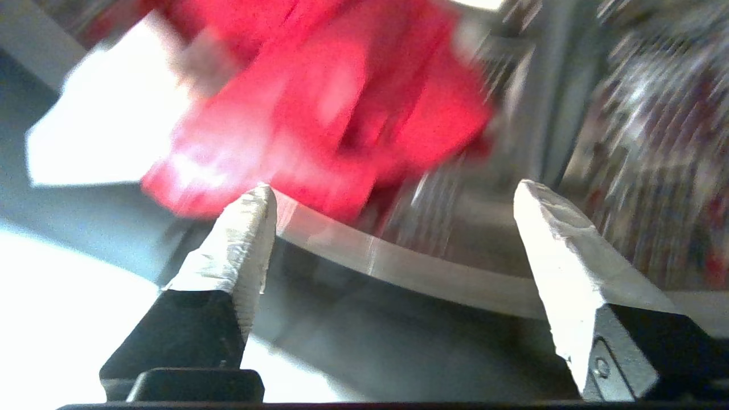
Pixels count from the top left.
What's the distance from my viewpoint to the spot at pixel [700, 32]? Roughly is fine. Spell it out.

twelve inches

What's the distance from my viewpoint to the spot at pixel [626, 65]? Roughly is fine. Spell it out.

thirteen inches

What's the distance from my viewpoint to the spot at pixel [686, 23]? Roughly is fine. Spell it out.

thirteen inches

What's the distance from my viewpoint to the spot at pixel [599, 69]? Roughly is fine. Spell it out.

thirteen inches

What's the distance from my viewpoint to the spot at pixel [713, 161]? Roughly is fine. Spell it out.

ten inches

